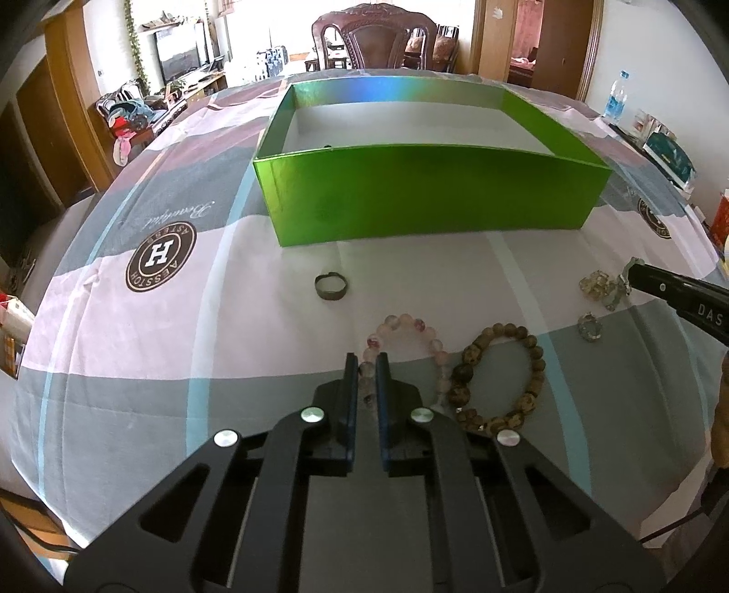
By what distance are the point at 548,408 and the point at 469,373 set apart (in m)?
0.06

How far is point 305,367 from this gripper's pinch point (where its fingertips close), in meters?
0.04

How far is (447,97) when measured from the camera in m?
0.28

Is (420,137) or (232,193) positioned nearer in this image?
(232,193)

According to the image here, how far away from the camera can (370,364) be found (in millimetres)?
145

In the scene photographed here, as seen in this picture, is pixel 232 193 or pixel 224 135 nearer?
pixel 232 193

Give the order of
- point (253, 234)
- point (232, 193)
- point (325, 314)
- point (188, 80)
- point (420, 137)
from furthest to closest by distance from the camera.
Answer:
point (188, 80)
point (420, 137)
point (232, 193)
point (253, 234)
point (325, 314)

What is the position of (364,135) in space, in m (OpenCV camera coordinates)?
(-0.001, -0.181, 0.297)

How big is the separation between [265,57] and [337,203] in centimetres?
500.1

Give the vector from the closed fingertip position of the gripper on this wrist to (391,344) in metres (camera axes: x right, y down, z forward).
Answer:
(0.015, -0.004, 0.023)

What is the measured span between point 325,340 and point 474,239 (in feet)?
0.43

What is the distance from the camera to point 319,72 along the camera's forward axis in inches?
22.69

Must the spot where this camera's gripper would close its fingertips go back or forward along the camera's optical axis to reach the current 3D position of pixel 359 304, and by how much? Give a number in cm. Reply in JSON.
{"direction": "forward", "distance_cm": 3.8}

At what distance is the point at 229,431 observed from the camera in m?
0.07

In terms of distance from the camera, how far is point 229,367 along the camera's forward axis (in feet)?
0.47

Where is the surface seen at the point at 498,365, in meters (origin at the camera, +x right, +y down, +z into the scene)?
(0.076, 0.043, 0.143)

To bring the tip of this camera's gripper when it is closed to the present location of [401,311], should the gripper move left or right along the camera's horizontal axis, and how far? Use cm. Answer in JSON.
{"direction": "right", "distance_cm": 2.2}

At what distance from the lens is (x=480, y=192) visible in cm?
17.1

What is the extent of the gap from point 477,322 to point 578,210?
0.15m

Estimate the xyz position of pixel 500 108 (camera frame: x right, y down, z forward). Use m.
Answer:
(0.183, -0.245, 0.290)

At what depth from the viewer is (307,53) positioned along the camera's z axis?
3925 millimetres

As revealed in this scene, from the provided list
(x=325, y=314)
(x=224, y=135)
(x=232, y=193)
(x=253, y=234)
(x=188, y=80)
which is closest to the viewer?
(x=325, y=314)

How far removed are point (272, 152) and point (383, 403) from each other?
0.586 ft

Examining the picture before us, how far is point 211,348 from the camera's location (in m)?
0.15

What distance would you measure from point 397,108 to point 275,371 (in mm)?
318

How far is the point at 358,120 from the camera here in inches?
11.84

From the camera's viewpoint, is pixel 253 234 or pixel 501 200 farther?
pixel 253 234
